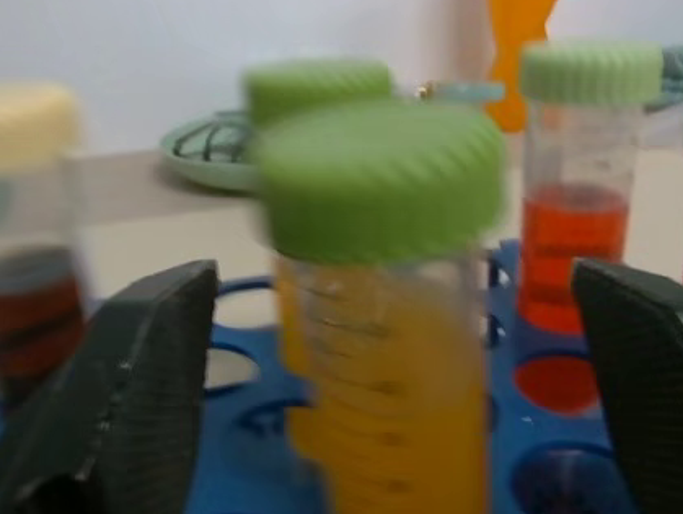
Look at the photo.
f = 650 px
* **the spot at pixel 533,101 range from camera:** 160 millimetres
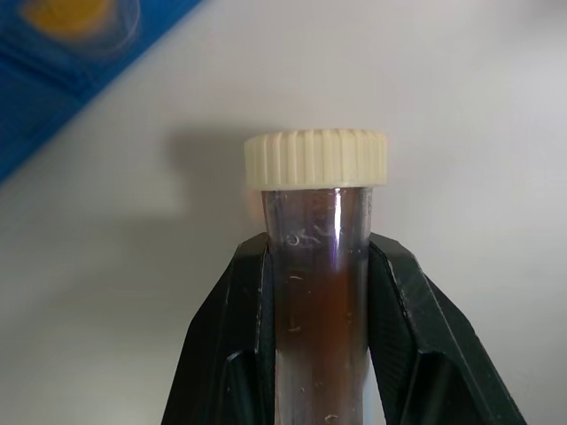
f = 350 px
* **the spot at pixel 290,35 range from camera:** 109 millimetres
